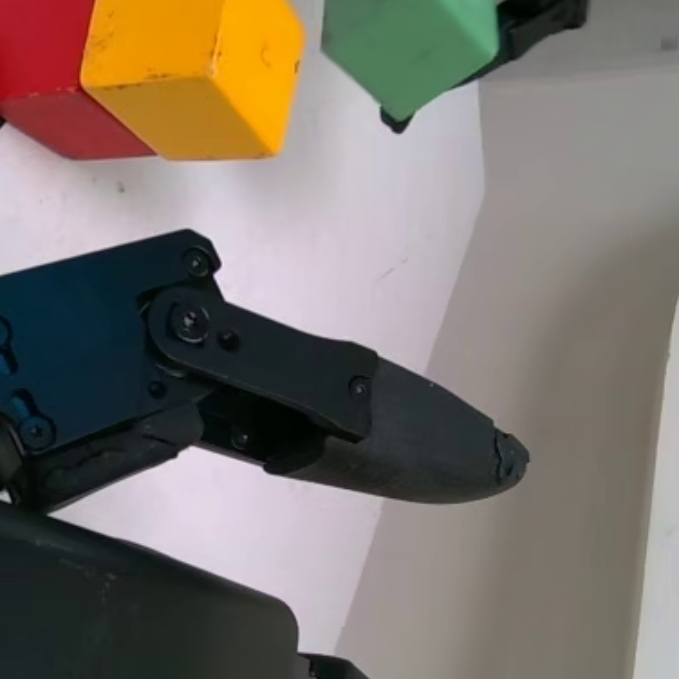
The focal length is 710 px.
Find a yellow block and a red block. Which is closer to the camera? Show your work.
Yellow block: at (197, 67), depth ≈ 19.2 cm
Red block: at (37, 27), depth ≈ 22.3 cm
Compare the depths: 19.2 < 22.3
Closer: yellow block
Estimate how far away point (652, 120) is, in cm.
121.7
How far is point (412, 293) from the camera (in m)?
0.740
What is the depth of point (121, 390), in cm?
8.8
